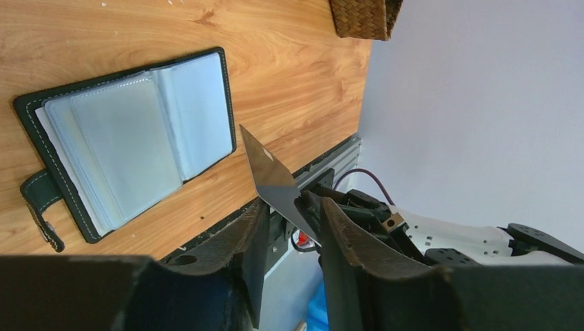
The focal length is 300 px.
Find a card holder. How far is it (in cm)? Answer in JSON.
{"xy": [51, 181], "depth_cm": 17.2}
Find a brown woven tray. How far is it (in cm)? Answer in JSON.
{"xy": [366, 17], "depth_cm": 42.1}
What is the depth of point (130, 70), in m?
0.197
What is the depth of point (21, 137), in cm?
15.6
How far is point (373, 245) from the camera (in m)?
0.087
